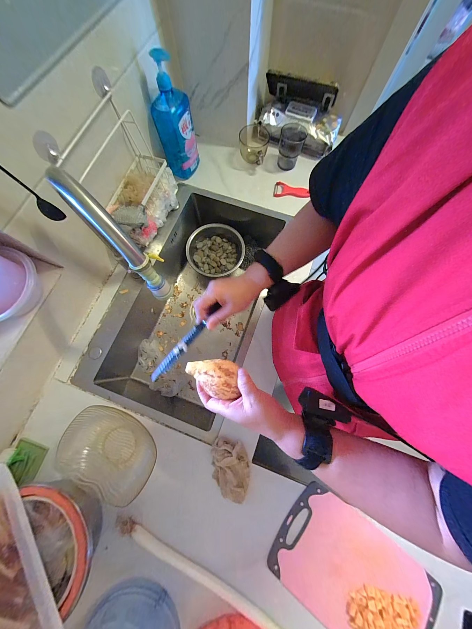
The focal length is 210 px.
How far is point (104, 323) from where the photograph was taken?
61.6cm

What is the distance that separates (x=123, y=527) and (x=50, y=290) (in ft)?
1.887

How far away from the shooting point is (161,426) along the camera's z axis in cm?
54.8

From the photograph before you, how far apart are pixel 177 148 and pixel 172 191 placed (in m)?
0.151

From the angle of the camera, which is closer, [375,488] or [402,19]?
[375,488]

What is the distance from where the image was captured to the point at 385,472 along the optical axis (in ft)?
0.826

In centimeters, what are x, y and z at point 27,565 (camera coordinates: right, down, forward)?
(-37.6, 45.3, 37.1)

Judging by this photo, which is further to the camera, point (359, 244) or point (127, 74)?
point (127, 74)

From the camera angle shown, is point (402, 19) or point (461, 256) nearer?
point (461, 256)

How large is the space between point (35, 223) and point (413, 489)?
750 mm

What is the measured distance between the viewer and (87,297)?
0.610m

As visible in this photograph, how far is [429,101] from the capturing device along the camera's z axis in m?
0.149

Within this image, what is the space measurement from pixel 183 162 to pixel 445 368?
0.850m

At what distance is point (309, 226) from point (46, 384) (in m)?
0.765

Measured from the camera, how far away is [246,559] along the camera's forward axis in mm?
485

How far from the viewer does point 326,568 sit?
1.530 ft

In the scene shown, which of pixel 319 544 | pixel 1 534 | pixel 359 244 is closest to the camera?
pixel 359 244

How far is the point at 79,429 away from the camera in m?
0.533

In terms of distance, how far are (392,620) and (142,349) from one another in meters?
0.897

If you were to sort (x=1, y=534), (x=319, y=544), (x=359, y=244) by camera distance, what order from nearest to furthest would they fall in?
(x=359, y=244) → (x=1, y=534) → (x=319, y=544)

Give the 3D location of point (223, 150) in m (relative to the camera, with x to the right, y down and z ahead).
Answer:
(-0.047, -0.623, 0.781)

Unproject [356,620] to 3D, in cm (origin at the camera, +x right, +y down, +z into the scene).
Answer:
(25.3, 64.4, 43.2)

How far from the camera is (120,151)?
0.572 metres
